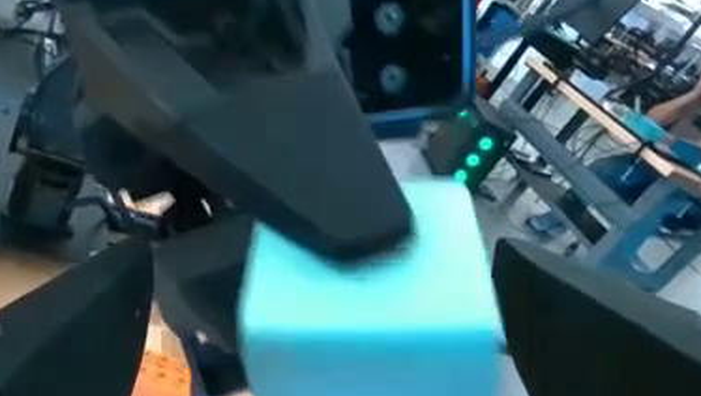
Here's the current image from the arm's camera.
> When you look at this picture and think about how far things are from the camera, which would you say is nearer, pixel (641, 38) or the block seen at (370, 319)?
the block seen at (370, 319)
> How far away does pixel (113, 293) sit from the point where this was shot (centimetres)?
8.2 centimetres
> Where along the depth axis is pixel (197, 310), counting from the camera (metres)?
0.121 metres
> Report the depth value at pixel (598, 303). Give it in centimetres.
8.7 centimetres
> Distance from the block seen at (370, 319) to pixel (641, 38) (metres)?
4.570 metres
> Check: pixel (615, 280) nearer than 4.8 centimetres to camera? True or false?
false
